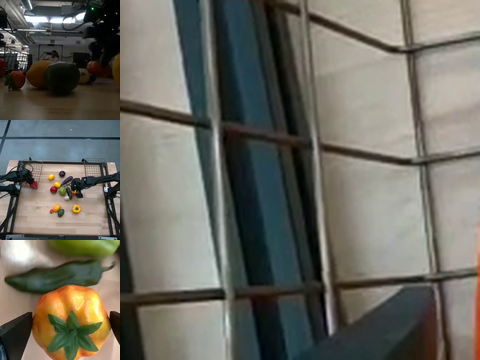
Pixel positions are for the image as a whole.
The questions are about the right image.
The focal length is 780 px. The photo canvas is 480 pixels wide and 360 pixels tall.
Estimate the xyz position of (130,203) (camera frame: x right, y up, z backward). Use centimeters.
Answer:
(-4.3, -0.6, -22.6)

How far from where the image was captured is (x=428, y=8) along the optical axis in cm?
19.7

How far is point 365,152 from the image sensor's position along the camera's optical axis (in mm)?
192

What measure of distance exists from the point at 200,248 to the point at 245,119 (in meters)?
0.04

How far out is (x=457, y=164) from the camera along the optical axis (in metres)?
0.19

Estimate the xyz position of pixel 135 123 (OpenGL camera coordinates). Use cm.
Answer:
(-4.2, 1.5, -22.8)

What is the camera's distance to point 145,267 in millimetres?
221

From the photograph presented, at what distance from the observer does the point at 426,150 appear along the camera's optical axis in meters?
0.19

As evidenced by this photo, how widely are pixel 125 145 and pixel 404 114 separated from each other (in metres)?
0.08

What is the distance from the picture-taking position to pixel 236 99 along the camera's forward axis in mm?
197

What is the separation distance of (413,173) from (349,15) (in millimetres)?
46

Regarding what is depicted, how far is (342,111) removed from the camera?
204 millimetres

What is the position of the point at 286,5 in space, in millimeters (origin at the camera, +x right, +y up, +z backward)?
(-2, 43, -198)

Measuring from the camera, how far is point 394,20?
20.0 cm

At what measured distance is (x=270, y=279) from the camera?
18.9 cm
